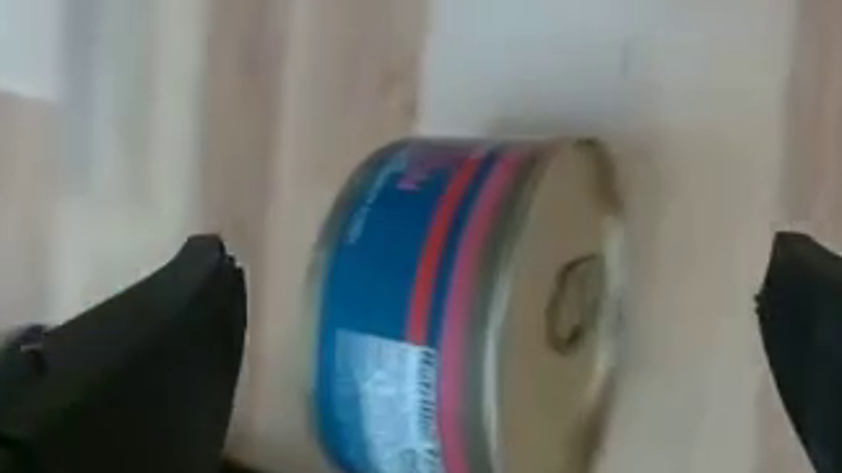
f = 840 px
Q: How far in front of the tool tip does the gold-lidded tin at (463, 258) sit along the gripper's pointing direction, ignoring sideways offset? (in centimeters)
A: 5.5 centimeters.
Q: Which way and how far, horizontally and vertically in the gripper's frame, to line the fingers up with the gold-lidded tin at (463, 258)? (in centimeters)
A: 0.2 centimeters to the left / 2.6 centimeters down.
